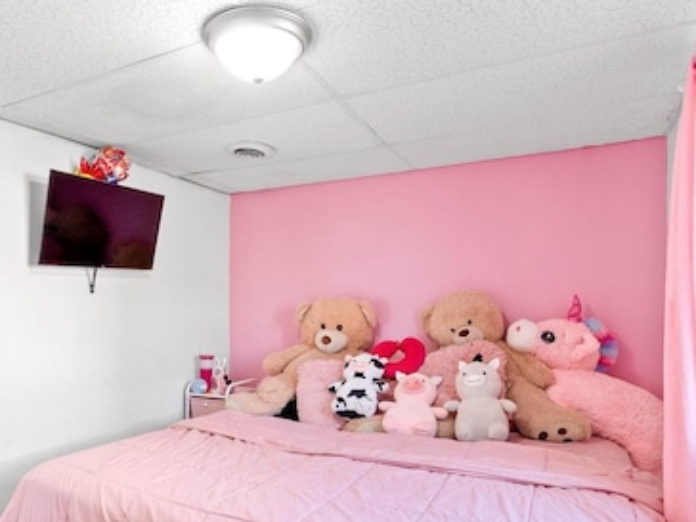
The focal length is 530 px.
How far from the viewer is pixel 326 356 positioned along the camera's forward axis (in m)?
3.20

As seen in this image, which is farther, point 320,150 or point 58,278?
point 320,150

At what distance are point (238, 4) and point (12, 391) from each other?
1863 millimetres

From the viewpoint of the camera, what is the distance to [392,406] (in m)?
2.75

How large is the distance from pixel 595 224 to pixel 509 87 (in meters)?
1.16

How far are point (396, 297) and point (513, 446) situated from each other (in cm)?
119

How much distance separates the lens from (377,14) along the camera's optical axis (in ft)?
5.22

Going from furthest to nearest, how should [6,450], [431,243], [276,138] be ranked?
[431,243], [276,138], [6,450]

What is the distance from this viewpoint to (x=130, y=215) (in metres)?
2.63

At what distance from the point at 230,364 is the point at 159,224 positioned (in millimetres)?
1248

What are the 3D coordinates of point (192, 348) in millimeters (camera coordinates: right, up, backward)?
(-1031, -580, -3316)

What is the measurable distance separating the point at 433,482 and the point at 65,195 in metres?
1.93

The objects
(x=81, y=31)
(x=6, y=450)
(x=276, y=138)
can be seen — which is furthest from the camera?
(x=276, y=138)

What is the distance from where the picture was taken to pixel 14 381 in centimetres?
213

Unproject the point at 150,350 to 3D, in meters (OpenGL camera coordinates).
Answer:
(-1.18, -0.53, -2.94)

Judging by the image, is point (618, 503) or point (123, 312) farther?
point (123, 312)

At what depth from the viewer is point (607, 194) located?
2988 mm

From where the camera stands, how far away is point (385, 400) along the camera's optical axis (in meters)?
2.92

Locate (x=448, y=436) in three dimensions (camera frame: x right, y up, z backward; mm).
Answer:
(462, -851, -2600)

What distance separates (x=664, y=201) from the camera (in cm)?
289

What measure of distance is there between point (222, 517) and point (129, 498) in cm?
35

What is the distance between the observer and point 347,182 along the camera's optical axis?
3.48 metres
